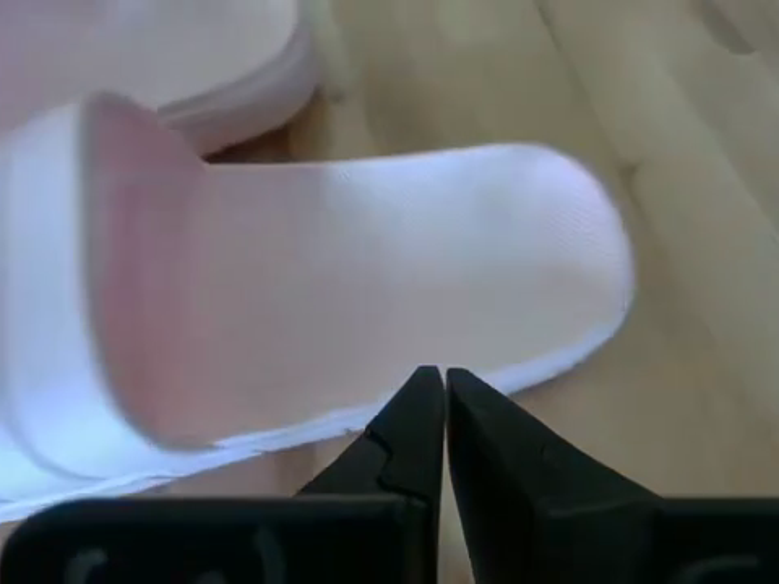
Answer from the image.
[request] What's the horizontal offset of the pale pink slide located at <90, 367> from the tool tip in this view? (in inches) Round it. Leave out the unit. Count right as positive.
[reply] -3
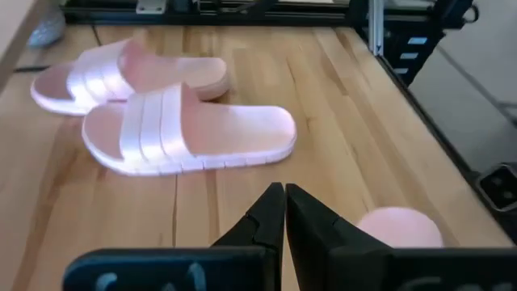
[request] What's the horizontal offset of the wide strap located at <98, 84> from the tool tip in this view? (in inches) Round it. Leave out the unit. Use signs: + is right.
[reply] -8
